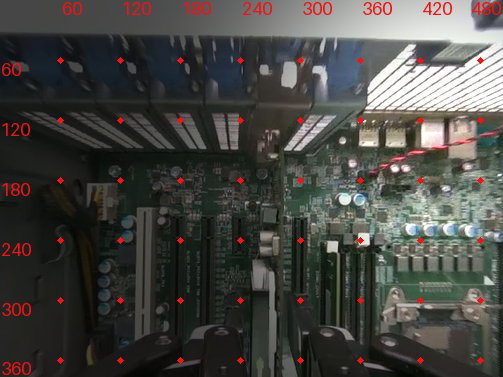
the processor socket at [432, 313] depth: 23 cm
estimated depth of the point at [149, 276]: 22 cm
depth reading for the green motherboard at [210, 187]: 24 cm
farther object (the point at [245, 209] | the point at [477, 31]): the point at [245, 209]
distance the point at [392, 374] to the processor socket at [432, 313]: 17 cm
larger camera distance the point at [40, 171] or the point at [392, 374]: the point at [40, 171]
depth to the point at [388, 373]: 9 cm
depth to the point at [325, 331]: 11 cm
